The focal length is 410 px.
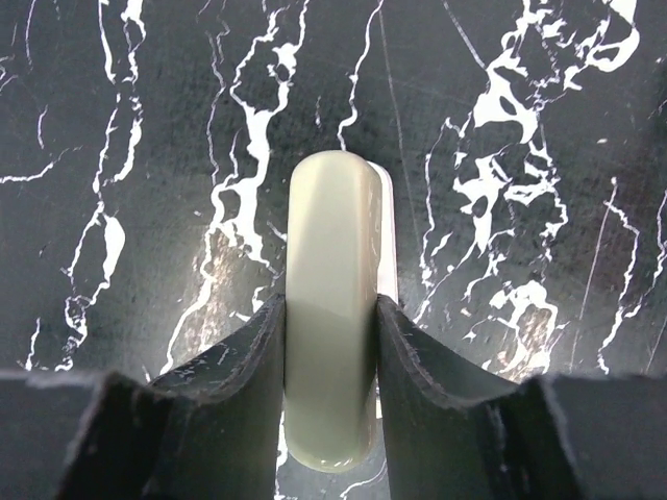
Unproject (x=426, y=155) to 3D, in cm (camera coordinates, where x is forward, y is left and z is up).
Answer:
(17.2, -3.7, 4.2)

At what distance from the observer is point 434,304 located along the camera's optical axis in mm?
179

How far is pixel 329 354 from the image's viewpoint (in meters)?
0.13

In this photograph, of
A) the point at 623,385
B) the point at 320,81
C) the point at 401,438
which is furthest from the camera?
the point at 320,81

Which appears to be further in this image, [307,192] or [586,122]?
[586,122]

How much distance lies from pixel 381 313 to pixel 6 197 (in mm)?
168

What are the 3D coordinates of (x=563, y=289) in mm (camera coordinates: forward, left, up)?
(178, -99, -15)

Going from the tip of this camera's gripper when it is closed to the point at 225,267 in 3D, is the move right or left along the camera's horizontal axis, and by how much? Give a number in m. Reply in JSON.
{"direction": "left", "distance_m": 0.047}

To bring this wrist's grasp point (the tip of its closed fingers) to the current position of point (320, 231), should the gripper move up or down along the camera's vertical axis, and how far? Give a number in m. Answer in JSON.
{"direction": "up", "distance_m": 0.027}

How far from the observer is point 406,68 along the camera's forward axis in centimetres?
16.7

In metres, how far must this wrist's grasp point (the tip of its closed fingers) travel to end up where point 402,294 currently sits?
0.04

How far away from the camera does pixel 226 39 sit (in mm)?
166

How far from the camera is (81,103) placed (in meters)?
0.17

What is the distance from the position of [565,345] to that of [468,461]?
0.15 meters

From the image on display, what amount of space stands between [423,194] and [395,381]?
9.6cm

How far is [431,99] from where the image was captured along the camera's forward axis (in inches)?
6.65

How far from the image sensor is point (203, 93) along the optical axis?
0.552 ft

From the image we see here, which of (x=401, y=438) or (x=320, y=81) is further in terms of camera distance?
(x=320, y=81)

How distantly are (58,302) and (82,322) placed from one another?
0.044ft

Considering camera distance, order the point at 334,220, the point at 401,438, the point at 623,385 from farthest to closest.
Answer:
the point at 334,220
the point at 401,438
the point at 623,385

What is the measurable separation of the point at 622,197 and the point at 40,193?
0.820ft

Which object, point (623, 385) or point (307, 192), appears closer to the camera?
point (623, 385)

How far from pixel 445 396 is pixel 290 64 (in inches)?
5.87

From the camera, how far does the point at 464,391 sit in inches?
2.62

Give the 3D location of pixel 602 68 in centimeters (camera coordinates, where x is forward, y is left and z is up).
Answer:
(16.8, -11.0, 7.7)

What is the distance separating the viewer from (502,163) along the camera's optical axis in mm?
172

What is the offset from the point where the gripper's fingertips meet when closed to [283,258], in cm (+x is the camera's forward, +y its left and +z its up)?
(2.7, 2.1, 1.7)
